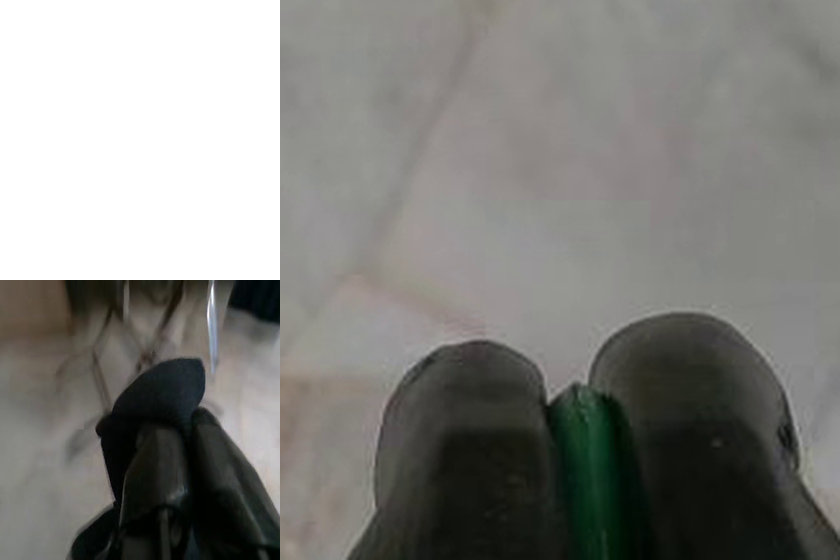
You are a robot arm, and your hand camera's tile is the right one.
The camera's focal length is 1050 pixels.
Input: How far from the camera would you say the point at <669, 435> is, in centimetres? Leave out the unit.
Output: 7.2
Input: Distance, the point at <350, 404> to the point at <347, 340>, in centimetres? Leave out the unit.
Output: 4.2
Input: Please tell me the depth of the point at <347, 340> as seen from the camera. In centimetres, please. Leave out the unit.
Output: 66.9
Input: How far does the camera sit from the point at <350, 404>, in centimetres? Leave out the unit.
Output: 66.4
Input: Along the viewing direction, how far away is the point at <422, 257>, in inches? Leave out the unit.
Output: 26.7
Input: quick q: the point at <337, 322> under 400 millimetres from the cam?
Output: no
